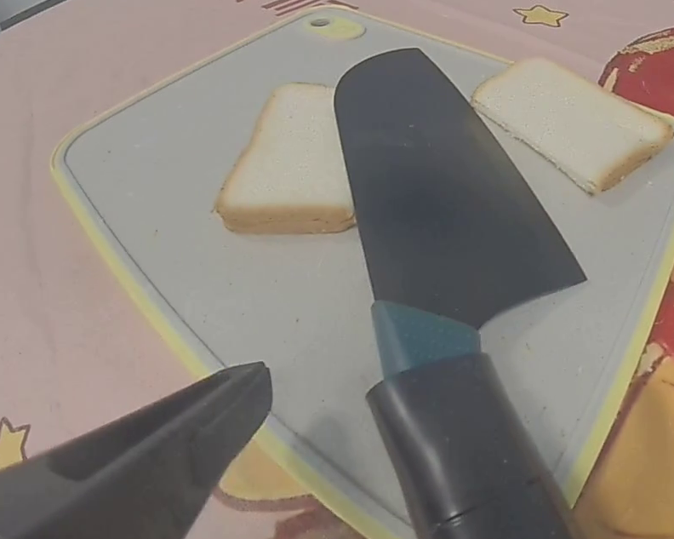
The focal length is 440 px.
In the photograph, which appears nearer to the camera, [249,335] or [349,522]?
[349,522]

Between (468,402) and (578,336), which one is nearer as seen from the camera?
(468,402)

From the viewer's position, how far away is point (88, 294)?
0.16 m

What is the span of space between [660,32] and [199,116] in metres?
0.29

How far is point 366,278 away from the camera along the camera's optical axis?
141 millimetres

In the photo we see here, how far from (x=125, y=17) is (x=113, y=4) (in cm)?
5.6

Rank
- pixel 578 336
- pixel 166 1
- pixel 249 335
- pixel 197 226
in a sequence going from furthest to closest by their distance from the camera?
1. pixel 166 1
2. pixel 197 226
3. pixel 249 335
4. pixel 578 336

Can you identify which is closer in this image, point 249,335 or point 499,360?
point 499,360

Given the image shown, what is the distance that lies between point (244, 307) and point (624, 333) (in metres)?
0.11

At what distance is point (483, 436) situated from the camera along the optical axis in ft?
0.27

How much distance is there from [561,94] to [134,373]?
0.19 meters

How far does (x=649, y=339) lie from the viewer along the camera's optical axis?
110 millimetres

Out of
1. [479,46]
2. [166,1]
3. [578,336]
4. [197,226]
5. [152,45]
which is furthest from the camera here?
[166,1]

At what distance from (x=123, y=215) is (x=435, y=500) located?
0.508ft

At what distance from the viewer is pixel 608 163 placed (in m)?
0.14

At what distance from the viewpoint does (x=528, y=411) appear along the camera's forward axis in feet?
0.35

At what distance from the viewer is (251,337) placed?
13.7cm

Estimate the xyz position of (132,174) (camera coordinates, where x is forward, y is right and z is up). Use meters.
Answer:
(0.194, -0.091, 0.037)

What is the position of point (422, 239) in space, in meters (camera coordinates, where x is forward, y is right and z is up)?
(0.131, 0.025, 0.009)

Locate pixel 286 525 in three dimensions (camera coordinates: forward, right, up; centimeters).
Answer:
(10.7, -1.5, -6.2)

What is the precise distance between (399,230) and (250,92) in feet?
0.42

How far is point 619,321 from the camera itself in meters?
0.11

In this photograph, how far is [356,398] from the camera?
120mm
